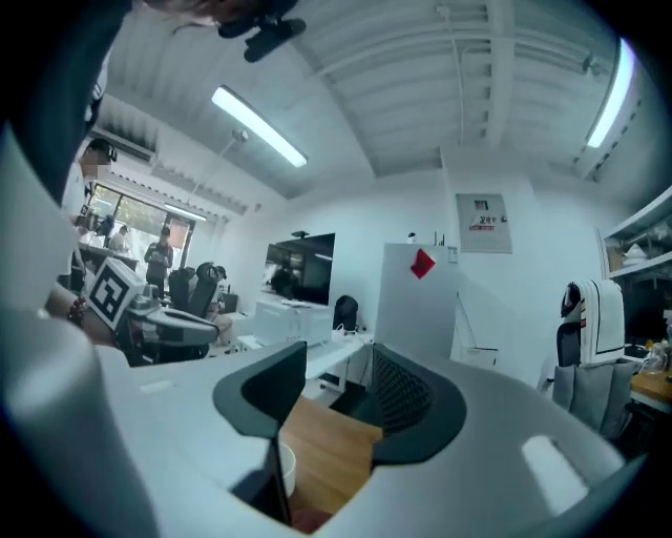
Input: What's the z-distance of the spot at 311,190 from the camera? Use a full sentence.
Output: The distance from the camera to the spot at 311,190 is 2.46 m.
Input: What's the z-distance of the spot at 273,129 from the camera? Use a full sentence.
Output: The distance from the camera to the spot at 273,129 is 1.14 m.
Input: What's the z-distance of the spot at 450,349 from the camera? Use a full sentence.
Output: The distance from the camera to the spot at 450,349 is 0.80 m.
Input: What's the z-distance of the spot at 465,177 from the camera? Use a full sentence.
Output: The distance from the camera to the spot at 465,177 is 1.17 m.
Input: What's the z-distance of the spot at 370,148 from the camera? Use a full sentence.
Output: The distance from the camera to the spot at 370,148 is 1.65 m.
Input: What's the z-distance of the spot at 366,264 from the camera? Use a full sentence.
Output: The distance from the camera to the spot at 366,264 is 1.74 m.
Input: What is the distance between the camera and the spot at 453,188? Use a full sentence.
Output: Along the camera's viewing axis, the spot at 453,188 is 1.23 m out.
